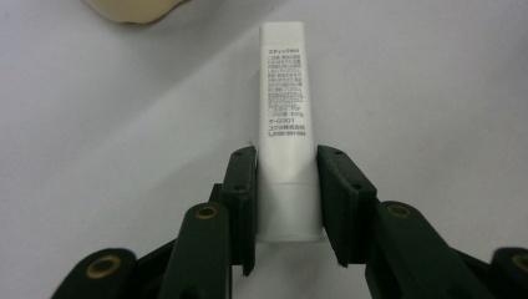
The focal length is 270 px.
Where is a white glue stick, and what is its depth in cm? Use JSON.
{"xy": [288, 198], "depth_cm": 8.0}
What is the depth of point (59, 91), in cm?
12.6
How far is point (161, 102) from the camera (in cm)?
12.8
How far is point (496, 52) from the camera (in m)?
0.153
